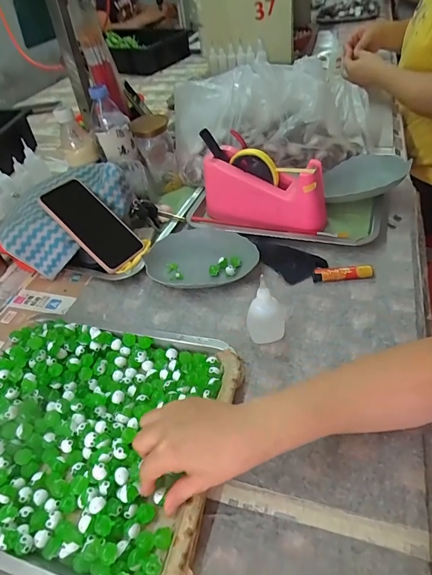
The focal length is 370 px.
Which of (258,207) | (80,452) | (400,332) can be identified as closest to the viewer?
(80,452)

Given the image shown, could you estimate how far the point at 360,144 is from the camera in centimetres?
71.6

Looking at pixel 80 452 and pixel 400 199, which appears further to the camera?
pixel 400 199

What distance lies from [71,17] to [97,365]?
56.7 cm

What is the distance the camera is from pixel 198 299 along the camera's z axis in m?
0.524

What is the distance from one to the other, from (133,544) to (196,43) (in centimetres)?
155.5

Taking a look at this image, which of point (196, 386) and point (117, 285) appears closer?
point (196, 386)

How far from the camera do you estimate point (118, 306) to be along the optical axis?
53.3 centimetres

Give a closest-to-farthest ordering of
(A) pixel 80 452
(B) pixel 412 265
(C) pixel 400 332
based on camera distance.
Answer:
(A) pixel 80 452 → (C) pixel 400 332 → (B) pixel 412 265

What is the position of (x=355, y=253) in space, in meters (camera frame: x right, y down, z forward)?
(0.201, -0.049, 0.540)

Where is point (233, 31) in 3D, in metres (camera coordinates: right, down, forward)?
(0.052, -0.756, 1.103)

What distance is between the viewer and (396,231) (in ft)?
1.858

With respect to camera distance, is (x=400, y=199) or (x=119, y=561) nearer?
(x=119, y=561)

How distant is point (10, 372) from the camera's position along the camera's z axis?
0.420 metres

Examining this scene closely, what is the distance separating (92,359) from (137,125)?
0.431 m

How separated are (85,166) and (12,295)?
24.8 cm

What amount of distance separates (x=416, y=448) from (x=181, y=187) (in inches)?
22.46

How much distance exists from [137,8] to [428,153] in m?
1.442

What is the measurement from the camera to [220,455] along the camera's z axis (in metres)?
0.302

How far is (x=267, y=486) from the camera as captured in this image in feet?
1.141

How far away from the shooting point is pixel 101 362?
1.465 ft

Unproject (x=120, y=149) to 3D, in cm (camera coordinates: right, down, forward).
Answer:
(-16.9, -24.5, 66.5)

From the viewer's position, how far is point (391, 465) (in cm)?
34.6
